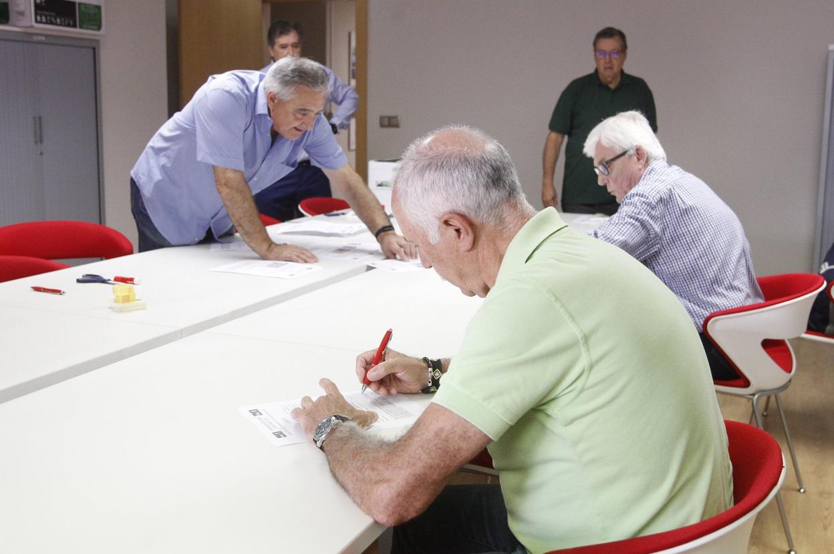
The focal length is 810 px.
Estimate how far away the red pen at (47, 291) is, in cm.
249.8
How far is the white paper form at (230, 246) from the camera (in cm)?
340.8
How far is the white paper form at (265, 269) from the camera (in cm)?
292.8
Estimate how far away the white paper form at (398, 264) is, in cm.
315.2
